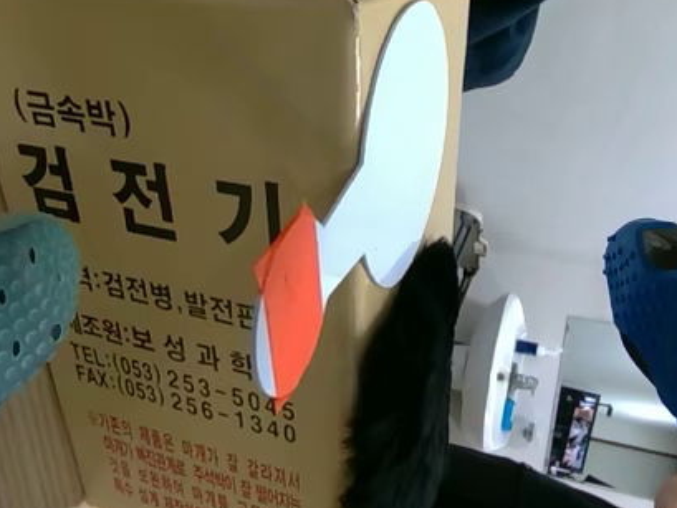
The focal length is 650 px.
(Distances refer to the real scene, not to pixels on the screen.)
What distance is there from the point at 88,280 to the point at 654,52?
1437mm

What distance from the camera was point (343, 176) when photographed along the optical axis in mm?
132

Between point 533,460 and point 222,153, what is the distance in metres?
2.604

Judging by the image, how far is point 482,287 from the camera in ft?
8.810

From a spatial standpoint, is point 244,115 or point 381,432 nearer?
point 244,115

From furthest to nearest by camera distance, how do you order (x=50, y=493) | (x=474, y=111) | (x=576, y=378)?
(x=576, y=378) → (x=474, y=111) → (x=50, y=493)

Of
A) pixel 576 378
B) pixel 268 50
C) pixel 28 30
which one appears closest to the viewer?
pixel 268 50

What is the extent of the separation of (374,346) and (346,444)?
0.026 meters

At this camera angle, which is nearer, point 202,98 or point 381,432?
point 202,98

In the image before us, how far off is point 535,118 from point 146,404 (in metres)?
1.663

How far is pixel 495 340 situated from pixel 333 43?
7.226 feet

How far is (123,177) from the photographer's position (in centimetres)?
15.6

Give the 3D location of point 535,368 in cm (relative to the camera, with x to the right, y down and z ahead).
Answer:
(78.1, 45.3, 252.7)

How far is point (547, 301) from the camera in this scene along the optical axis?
261.3cm

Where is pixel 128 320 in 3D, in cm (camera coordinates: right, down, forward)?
(-5.5, 1.7, 17.9)

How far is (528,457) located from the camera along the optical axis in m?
2.491

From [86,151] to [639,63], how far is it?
1.471 meters

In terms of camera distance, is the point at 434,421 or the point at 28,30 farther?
the point at 434,421

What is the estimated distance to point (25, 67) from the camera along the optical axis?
0.153m

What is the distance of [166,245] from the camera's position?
0.526 feet

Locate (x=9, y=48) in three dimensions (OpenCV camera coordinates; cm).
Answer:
(-7.5, -4.7, 15.3)

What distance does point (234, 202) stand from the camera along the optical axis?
0.146 metres

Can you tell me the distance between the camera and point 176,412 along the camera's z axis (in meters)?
0.189
